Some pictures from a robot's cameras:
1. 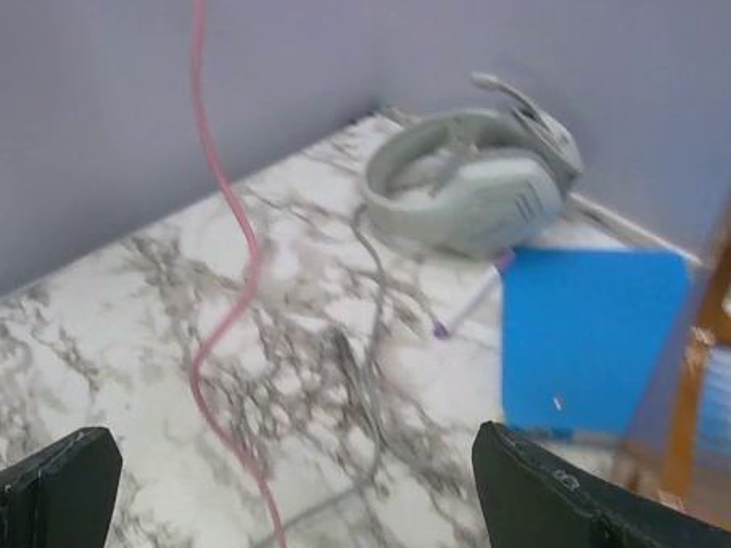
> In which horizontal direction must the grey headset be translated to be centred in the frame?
Left
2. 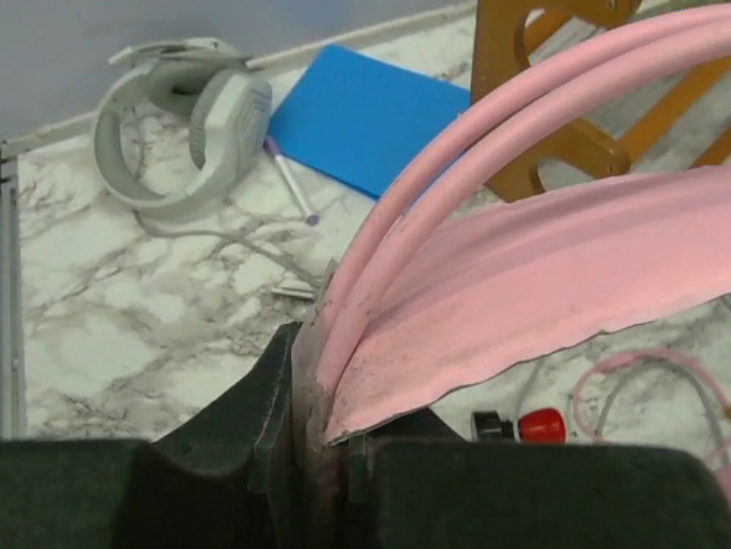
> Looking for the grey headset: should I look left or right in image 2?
Left
